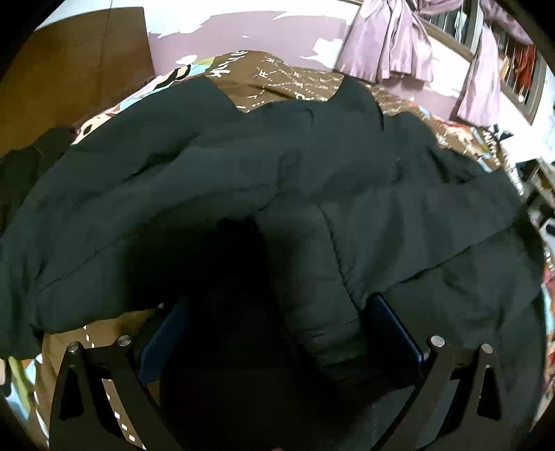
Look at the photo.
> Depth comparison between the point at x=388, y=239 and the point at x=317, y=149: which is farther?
the point at x=317, y=149
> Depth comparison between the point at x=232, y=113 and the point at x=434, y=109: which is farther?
the point at x=434, y=109
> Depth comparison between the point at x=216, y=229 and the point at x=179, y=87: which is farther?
the point at x=179, y=87
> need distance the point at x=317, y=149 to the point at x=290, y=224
6.3 centimeters
